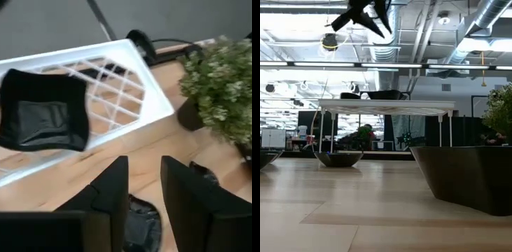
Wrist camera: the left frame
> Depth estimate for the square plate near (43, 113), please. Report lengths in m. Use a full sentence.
The square plate near (43, 113) has a depth from the camera of 0.245 m.
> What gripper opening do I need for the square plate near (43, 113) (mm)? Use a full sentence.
The real-world width of the square plate near (43, 113) is close to 90 mm.
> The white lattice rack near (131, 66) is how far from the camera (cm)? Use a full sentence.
The range from the camera to the white lattice rack near (131, 66) is 34.8 cm.
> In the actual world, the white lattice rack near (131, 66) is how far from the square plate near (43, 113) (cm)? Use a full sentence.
The white lattice rack near (131, 66) and the square plate near (43, 113) sit about 16.2 cm from each other.
